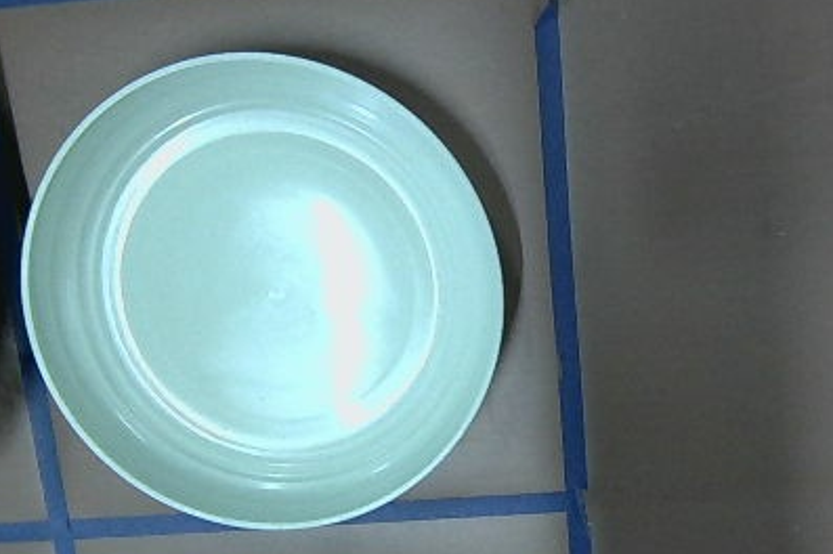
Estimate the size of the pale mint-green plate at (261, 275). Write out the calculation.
Actual span ≈ 19.7 cm
Edges: (22, 290), (500, 290)
Span in the image = 500 − 22 = 478 px
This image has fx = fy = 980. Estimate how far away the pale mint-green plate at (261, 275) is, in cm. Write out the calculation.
Depth = focal length × actual span / span in the image = 980 × 19.7 / 478 = 40.4 cm
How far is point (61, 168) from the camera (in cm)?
39.5
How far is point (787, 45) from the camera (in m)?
0.397
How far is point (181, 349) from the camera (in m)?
0.427
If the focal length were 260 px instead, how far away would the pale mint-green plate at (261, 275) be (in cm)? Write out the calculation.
Depth = focal length × actual span / span in the image = 260 × 19.7 / 478 = 10.7 cm
